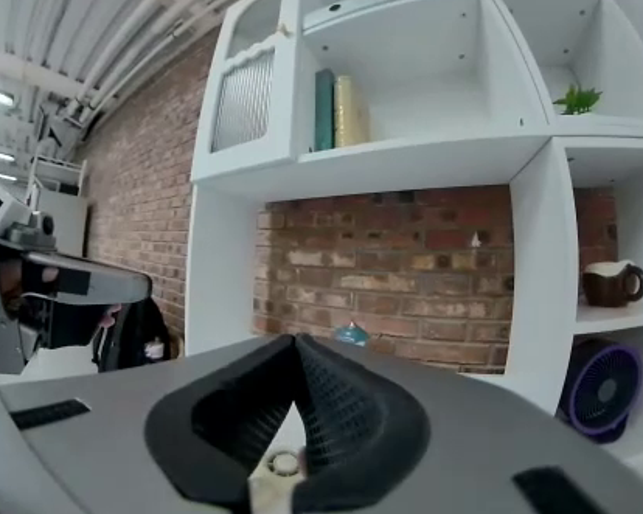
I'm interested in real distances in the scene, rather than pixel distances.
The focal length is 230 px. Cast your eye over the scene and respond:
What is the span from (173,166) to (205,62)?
72.1cm

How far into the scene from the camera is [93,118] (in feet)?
6.454

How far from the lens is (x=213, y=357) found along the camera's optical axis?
0.086 meters

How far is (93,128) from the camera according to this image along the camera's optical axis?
2127 mm

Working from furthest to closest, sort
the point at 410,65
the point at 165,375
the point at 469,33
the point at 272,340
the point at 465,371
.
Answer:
1. the point at 465,371
2. the point at 410,65
3. the point at 469,33
4. the point at 272,340
5. the point at 165,375

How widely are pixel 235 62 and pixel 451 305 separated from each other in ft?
2.856

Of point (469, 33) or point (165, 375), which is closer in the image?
point (165, 375)

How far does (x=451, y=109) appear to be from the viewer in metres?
0.505

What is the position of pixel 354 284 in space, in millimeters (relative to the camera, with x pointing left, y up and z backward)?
(-99, -84, -706)

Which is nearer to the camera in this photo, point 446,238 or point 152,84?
point 446,238

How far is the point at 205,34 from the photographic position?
1082 mm

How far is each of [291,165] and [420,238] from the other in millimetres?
411

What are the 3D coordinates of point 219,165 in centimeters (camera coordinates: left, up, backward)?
(23.1, 20.6, -47.3)

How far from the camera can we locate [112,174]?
154.8 cm

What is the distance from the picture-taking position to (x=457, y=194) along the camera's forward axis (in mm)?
586

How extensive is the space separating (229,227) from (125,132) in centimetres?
202.4

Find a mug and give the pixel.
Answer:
(611, 283)

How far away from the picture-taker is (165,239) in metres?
1.117
